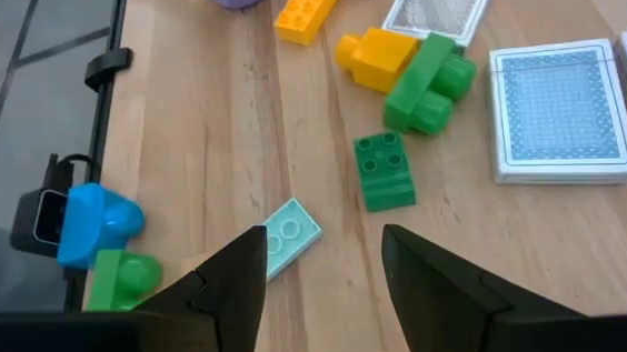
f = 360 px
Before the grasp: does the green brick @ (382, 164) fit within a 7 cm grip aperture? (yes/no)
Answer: yes
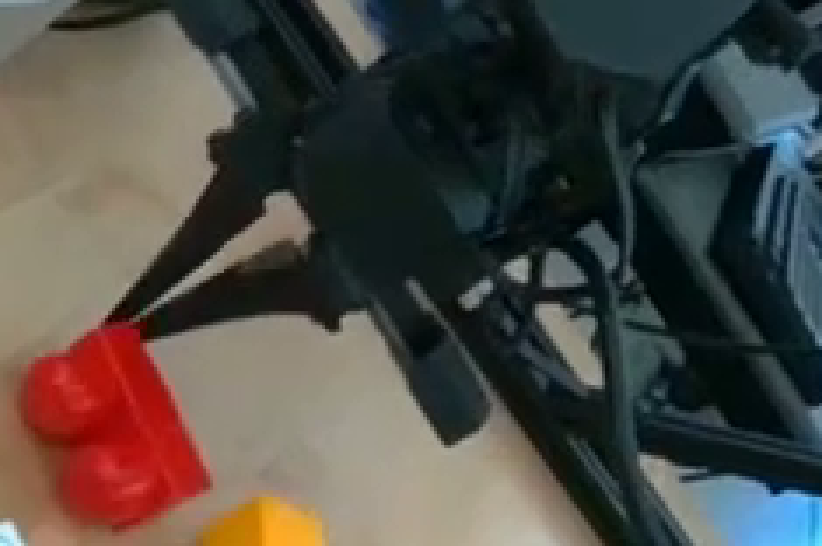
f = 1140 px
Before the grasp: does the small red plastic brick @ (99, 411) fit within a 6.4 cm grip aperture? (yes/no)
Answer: yes
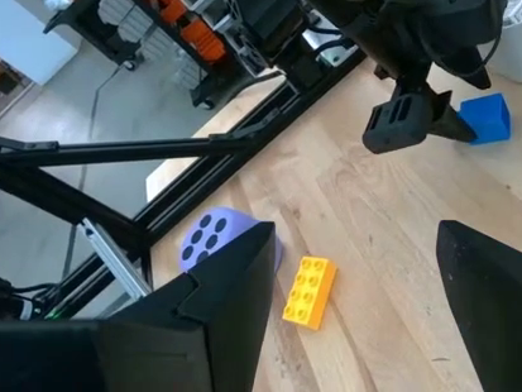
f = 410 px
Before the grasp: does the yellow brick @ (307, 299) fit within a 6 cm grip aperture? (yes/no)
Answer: yes
